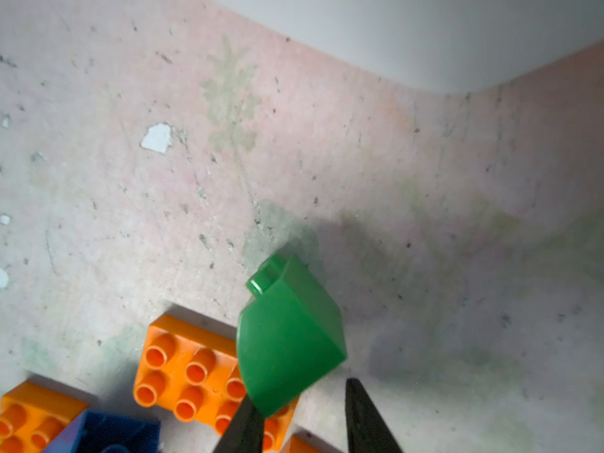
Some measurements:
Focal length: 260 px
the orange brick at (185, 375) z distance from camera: 9.6 cm
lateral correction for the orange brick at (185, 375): left 4.2 cm
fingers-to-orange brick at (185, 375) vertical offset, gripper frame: up 0.3 cm
